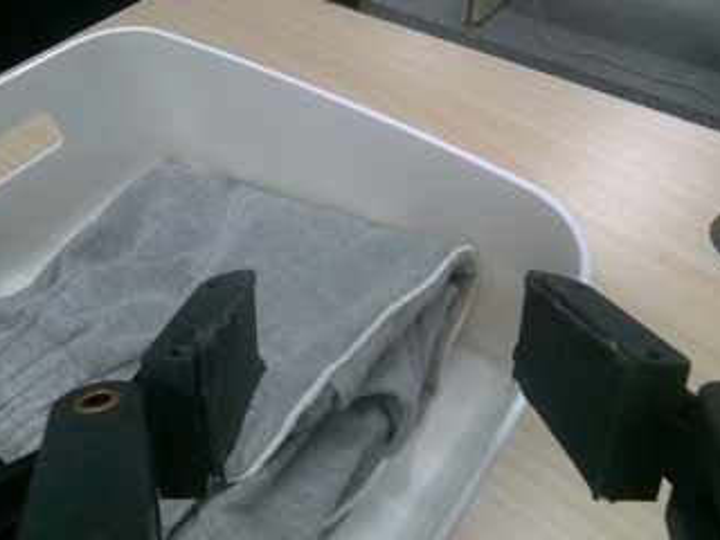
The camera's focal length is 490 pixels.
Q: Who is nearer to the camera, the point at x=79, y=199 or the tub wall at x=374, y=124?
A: the tub wall at x=374, y=124
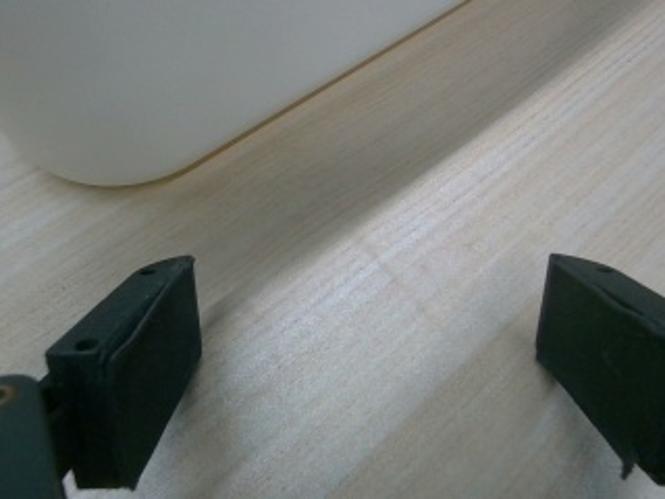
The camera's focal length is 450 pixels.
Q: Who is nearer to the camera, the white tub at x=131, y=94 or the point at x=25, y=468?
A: the point at x=25, y=468
